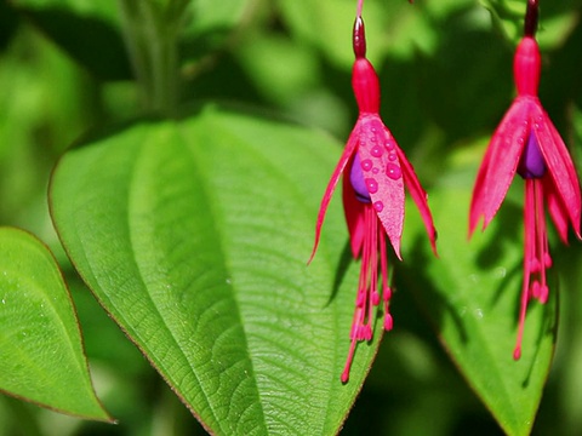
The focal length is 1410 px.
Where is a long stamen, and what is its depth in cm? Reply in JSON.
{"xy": [528, 256], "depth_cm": 22.9}
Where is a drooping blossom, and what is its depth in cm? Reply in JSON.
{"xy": [372, 199], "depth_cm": 21.2}
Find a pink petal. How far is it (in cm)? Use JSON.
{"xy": [382, 175], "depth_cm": 21.3}
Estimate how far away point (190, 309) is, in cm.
21.8
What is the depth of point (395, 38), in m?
0.283
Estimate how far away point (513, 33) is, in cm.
23.4
